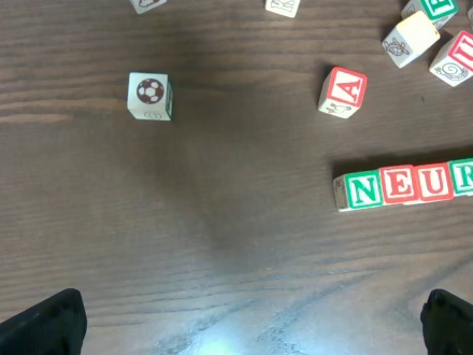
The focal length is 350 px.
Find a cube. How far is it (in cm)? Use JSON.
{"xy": [412, 37], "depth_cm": 29.8}
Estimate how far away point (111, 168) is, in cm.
29.9
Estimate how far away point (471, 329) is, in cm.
7.3
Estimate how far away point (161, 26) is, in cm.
31.8
